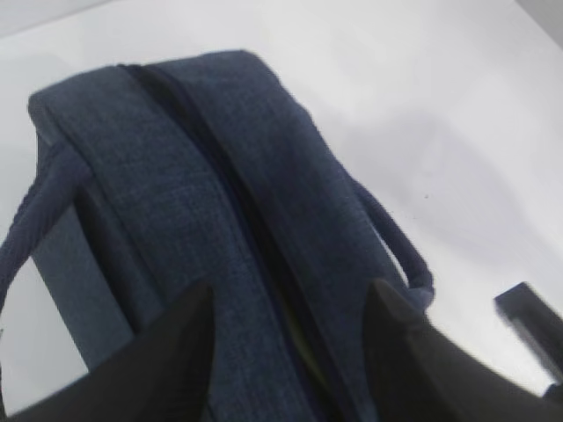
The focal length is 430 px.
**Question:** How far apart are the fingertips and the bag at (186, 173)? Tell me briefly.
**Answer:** The gap is 7.3cm.

